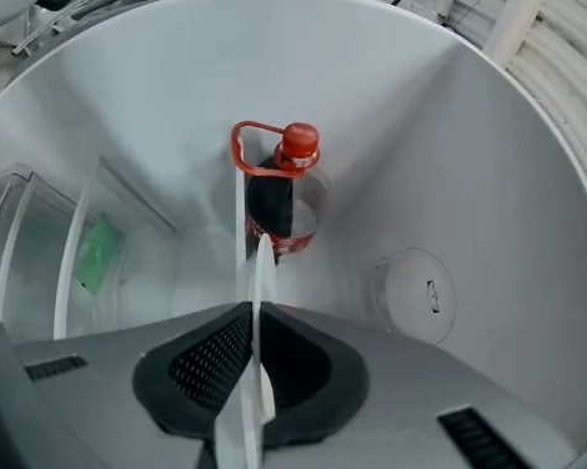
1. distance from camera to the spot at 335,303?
That's 41.8 centimetres.
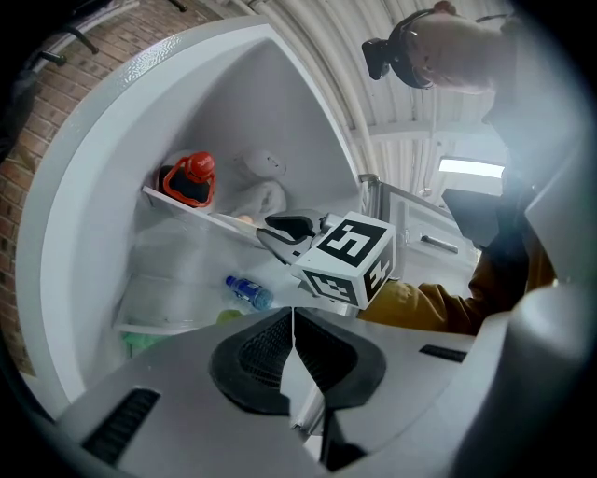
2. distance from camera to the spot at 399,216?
That's 32.1 centimetres.
